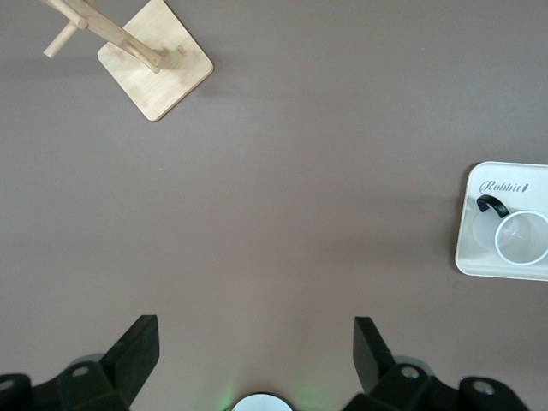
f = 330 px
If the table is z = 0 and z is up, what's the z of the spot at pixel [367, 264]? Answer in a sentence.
Its height is 0.0 cm.
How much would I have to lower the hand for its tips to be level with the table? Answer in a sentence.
I'd estimate 49.2 cm.
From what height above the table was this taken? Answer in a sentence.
It's 64.2 cm up.
